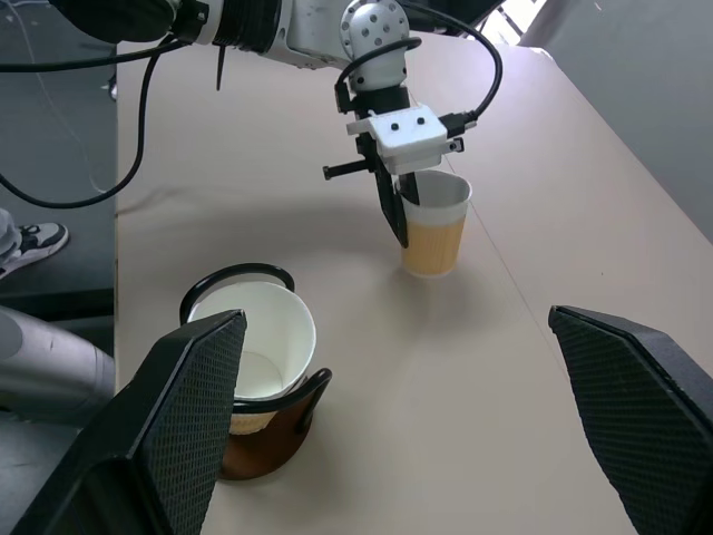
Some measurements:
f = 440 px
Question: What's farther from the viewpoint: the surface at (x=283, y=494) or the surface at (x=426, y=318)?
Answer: The surface at (x=426, y=318).

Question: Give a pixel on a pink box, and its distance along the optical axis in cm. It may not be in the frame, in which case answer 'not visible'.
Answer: not visible

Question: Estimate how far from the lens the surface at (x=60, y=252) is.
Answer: Approx. 115.1 centimetres.

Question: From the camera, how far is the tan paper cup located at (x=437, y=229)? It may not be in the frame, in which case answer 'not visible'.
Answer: Approx. 39.8 centimetres.

